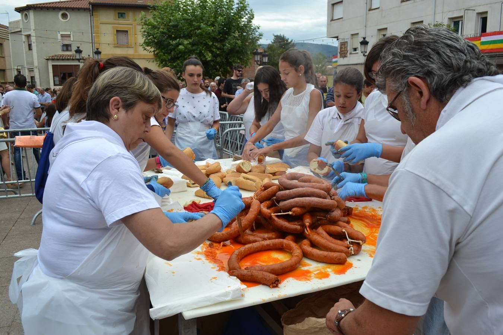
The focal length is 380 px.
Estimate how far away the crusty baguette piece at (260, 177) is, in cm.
399.8
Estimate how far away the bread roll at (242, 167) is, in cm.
418.0
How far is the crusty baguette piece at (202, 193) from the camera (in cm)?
357.4
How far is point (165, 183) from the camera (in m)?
3.555
